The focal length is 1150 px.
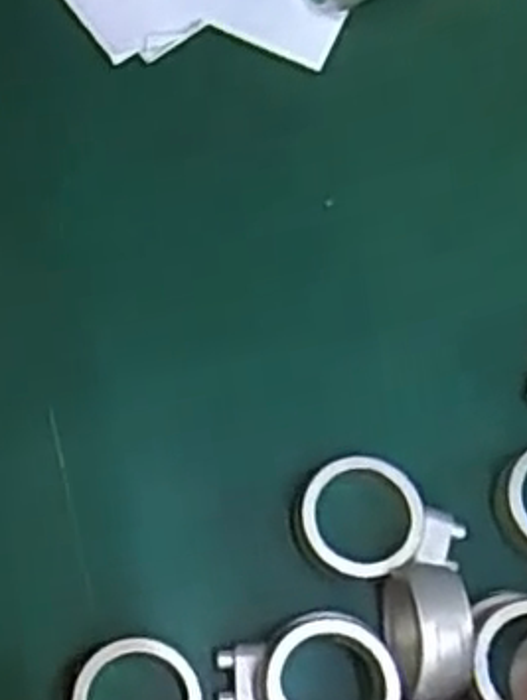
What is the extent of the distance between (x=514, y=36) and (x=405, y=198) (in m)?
0.06

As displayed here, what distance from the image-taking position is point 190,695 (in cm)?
22.4

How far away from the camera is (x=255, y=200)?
0.27 metres

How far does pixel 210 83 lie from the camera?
0.28 meters

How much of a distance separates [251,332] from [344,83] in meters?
0.07

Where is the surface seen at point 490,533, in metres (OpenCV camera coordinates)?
(0.048, 0.039, 0.248)

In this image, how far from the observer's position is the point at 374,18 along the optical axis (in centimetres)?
29.2

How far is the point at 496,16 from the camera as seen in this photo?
29.8 centimetres

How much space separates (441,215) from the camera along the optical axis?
277 mm

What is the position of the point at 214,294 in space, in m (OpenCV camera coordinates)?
(-0.012, -0.013, 0.265)

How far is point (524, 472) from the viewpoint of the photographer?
247 millimetres

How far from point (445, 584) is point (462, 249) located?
0.09 metres

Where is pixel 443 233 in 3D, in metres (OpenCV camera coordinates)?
(0.042, -0.027, 0.276)

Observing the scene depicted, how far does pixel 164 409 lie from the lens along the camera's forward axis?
25.4 cm

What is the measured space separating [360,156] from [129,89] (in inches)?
2.32

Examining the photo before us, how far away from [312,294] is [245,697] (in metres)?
0.09

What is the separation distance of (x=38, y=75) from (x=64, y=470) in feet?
0.34

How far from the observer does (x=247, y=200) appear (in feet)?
0.90
